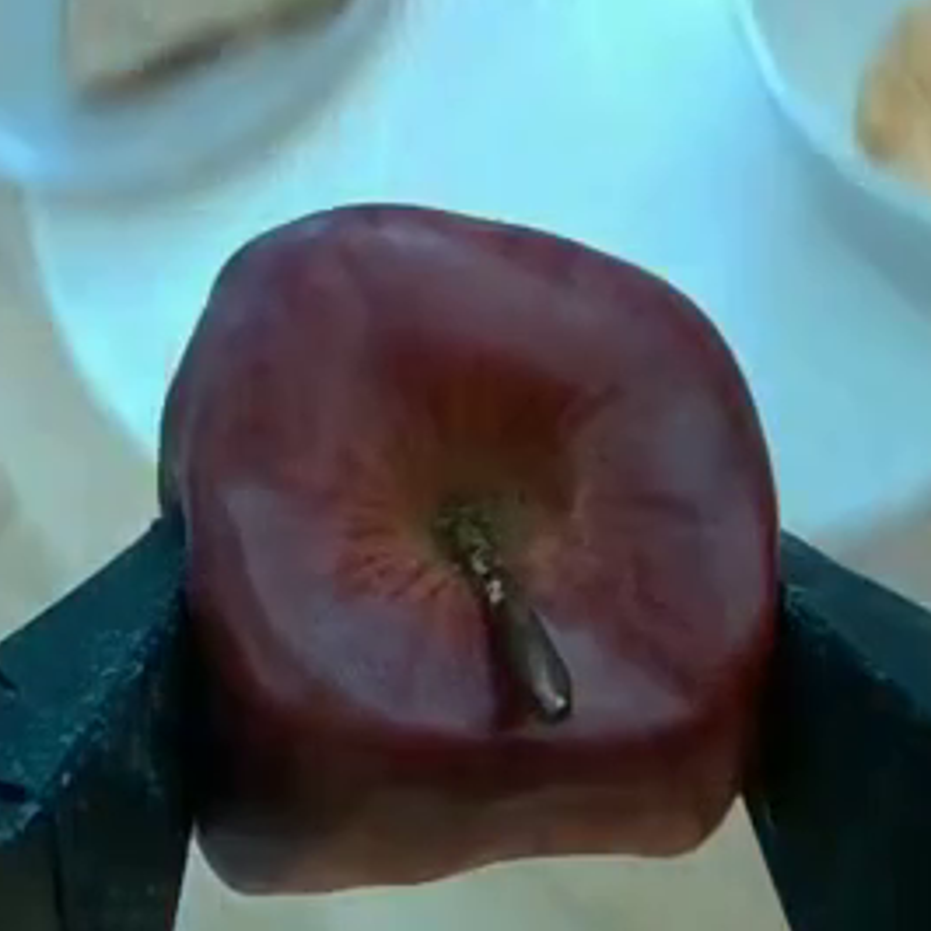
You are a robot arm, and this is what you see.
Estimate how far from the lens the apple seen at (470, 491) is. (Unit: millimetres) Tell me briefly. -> The apple seen at (470, 491) appears at a camera distance of 93 millimetres.
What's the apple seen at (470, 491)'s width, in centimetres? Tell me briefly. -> The real width of the apple seen at (470, 491) is roughly 4.6 centimetres.
